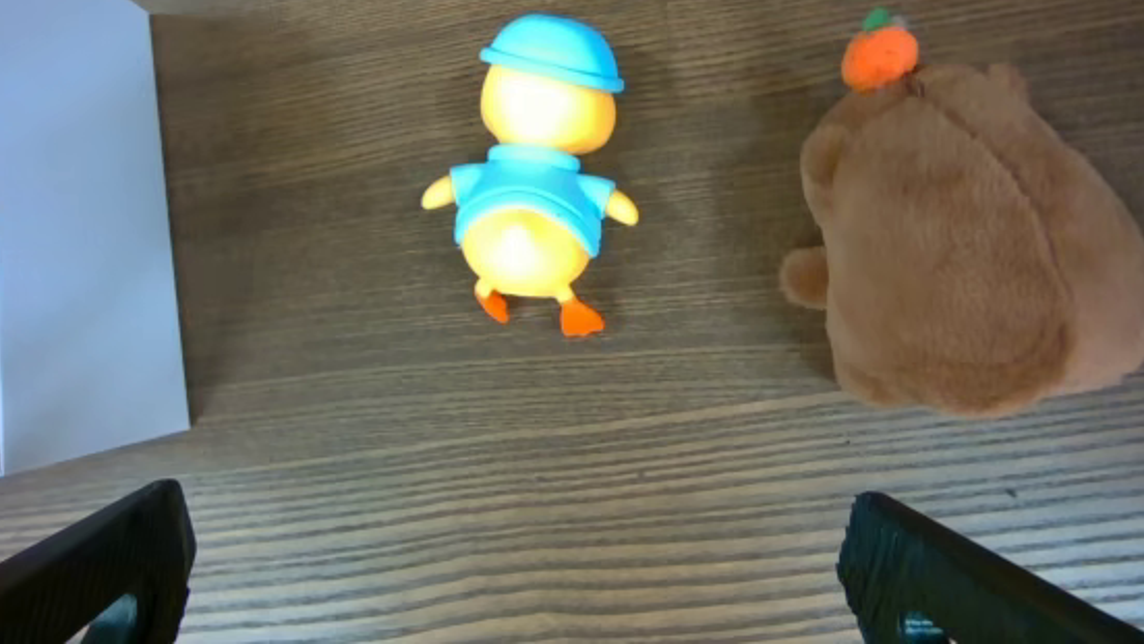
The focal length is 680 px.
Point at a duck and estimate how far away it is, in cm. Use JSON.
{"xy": [531, 206], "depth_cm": 22.8}
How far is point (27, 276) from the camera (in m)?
0.212
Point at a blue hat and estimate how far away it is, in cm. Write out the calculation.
Position in the image: (546, 44)
Edge pixels: (499, 33), (614, 62)
Span in the image = √((614 − 499)² + (62 − 33)²) = 119 px
Real span ≈ 4.2 cm
Depth = focal length × real span ÷ span in the image = 680 × 4.2 ÷ 119 = 24.0 cm
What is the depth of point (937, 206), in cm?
18.5
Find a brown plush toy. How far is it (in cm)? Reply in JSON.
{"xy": [979, 278], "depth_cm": 17.8}
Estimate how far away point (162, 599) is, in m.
0.087
